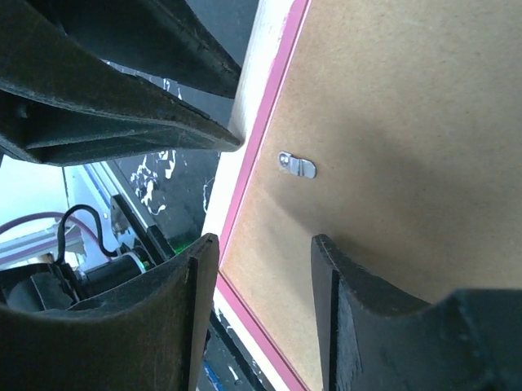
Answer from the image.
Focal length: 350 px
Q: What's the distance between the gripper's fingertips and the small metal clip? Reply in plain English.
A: Approximately 3 centimetres.
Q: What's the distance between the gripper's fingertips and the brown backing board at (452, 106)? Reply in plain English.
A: Approximately 9 centimetres.
